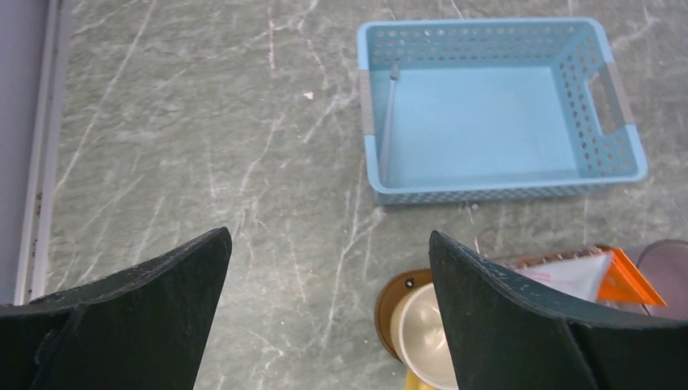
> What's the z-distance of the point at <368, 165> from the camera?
358mm
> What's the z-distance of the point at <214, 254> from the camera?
132mm
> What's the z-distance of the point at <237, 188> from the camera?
433mm
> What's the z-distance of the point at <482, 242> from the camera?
424mm
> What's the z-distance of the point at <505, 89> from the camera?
482mm
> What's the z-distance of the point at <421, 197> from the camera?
395mm
